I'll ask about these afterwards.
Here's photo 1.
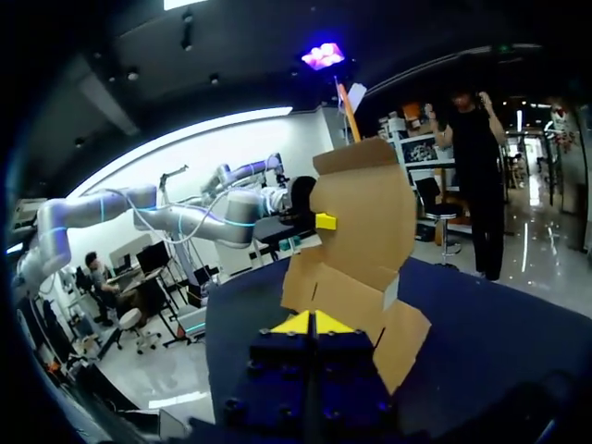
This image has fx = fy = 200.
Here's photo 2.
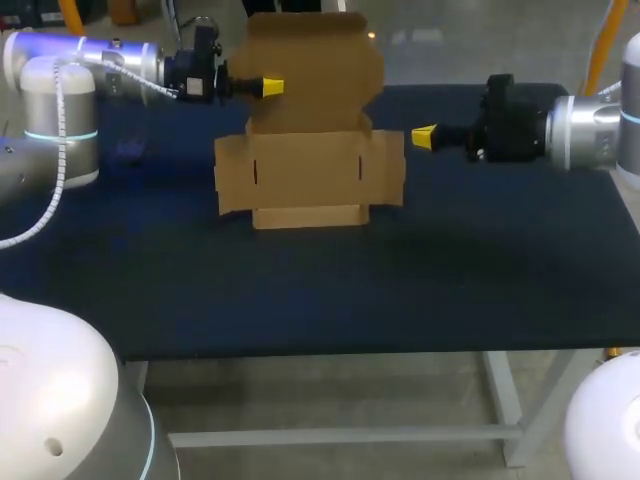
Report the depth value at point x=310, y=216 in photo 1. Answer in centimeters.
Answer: Approx. 40.9 cm.
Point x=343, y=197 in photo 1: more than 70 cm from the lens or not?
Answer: No.
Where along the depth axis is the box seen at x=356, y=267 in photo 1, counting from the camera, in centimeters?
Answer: Approx. 31.9 cm.
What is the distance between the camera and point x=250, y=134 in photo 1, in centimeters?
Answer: Approx. 298.9 cm.
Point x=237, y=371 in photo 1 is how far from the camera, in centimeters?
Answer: Approx. 32.3 cm.
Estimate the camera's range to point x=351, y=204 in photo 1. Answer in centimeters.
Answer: Approx. 30.2 cm.
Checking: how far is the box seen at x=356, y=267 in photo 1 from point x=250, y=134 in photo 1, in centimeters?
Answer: Approx. 346.2 cm.
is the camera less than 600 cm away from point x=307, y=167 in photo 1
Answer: Yes.
